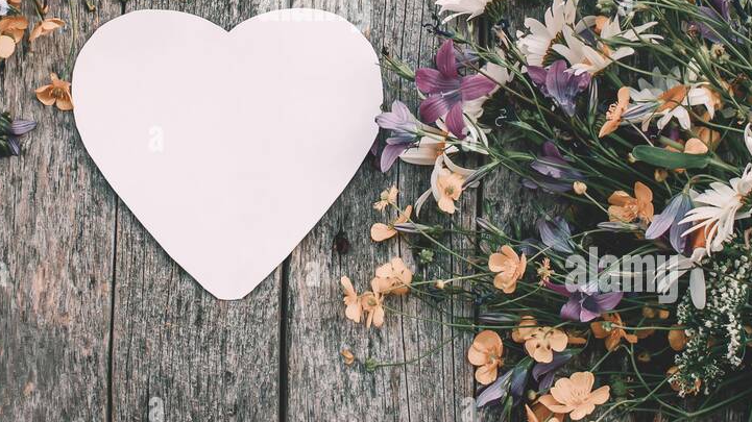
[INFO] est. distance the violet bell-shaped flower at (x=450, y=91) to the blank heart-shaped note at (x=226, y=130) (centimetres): 9.0
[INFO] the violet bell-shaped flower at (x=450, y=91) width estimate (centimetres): 3.3
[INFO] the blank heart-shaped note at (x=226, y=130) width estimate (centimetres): 11.6
